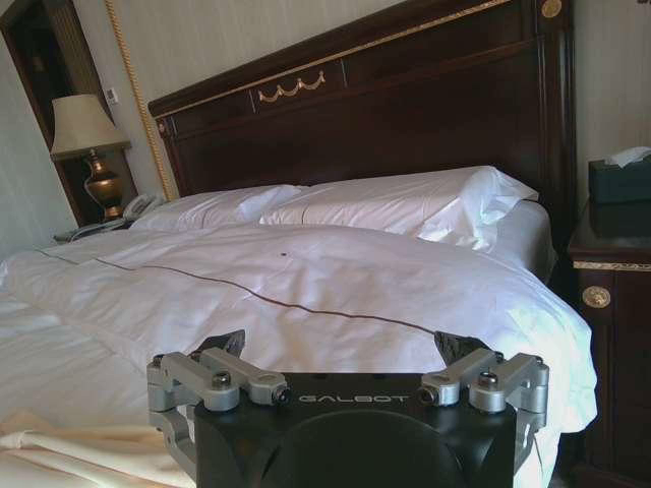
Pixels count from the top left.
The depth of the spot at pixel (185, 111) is 201 centimeters.
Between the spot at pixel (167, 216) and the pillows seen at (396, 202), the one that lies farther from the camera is the spot at pixel (167, 216).
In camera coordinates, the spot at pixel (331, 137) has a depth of 155 centimeters.
